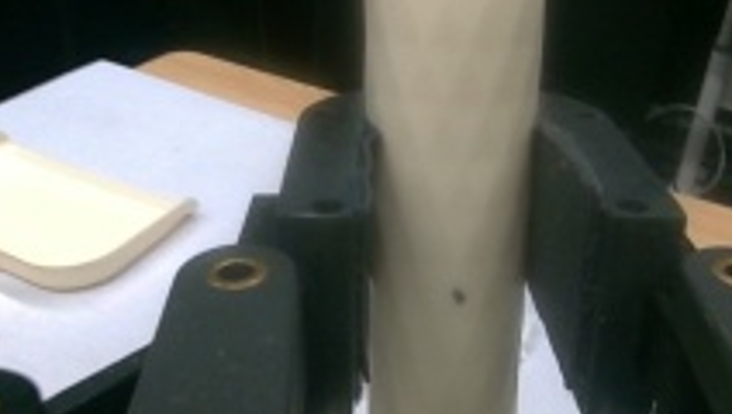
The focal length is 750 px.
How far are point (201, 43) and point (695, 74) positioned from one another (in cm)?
111.2

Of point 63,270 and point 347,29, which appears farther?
point 347,29

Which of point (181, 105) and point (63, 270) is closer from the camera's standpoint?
point (63, 270)

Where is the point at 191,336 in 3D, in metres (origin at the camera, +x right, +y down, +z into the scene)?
(-0.015, 0.011, 0.065)

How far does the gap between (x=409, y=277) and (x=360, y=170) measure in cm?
1.8

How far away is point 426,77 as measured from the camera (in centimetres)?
8.8

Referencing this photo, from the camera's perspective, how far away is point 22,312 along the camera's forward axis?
0.40 m

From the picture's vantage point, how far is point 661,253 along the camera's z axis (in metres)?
0.07

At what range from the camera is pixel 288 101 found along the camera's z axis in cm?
64.9

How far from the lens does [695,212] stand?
528mm

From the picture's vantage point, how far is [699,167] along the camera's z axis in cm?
170.3

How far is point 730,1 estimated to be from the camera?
153.7cm

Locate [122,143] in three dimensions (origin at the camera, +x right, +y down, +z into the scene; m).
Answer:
(-0.177, -0.048, 0.551)

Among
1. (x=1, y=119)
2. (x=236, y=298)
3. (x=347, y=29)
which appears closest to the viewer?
(x=236, y=298)

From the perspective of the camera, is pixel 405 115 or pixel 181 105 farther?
pixel 181 105

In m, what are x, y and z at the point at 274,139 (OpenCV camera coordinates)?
(-0.068, -0.051, 0.562)

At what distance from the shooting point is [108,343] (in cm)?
38.3

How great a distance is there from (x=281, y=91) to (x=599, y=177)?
608mm

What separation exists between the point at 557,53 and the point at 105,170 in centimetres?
159.8

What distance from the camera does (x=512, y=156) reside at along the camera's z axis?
0.302ft

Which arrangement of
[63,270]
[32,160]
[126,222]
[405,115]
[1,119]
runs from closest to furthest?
[405,115]
[63,270]
[126,222]
[32,160]
[1,119]

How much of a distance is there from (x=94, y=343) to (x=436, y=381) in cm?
32.1
